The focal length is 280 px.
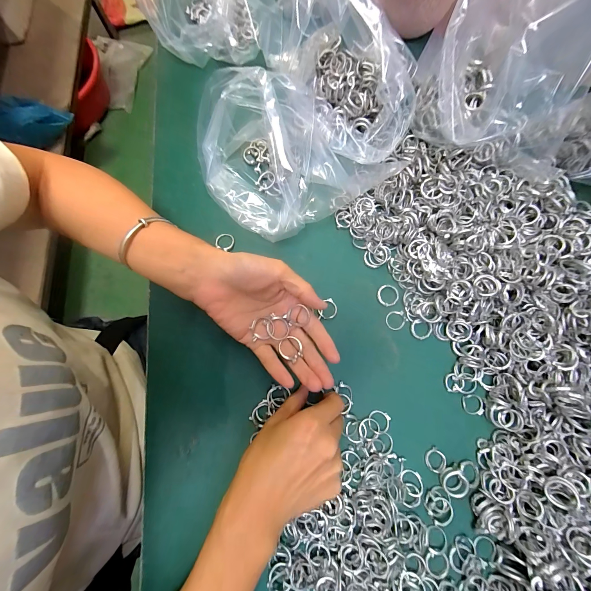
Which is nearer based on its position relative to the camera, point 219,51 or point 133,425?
point 133,425

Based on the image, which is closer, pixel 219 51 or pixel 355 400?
pixel 355 400

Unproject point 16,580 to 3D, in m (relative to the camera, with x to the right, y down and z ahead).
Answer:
(-0.154, 0.157, 0.154)

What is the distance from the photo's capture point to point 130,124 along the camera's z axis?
1.21 m

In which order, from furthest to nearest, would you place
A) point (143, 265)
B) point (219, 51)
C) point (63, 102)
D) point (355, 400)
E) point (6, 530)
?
point (63, 102) > point (219, 51) > point (355, 400) > point (143, 265) > point (6, 530)

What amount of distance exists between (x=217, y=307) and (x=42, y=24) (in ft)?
5.18

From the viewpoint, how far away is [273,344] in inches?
9.86

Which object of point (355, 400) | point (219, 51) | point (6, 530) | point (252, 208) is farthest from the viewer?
point (219, 51)

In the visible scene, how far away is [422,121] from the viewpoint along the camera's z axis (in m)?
0.34

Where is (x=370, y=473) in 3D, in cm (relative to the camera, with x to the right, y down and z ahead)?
(7.1, 16.9, 26.5)

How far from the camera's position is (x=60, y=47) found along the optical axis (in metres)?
1.05

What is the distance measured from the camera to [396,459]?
0.904 feet

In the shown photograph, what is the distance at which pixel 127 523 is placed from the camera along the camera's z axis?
11.96 inches

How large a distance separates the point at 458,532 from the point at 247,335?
0.895ft

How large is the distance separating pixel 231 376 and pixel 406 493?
205mm

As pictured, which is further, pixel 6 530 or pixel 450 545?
pixel 450 545

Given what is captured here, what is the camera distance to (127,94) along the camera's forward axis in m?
1.24

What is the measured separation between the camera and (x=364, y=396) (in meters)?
0.29

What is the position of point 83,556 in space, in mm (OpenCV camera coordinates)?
(-207, 255, 272)

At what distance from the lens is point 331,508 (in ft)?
0.83

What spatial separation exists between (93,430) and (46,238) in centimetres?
37.5

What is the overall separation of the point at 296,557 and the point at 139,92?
1681 millimetres
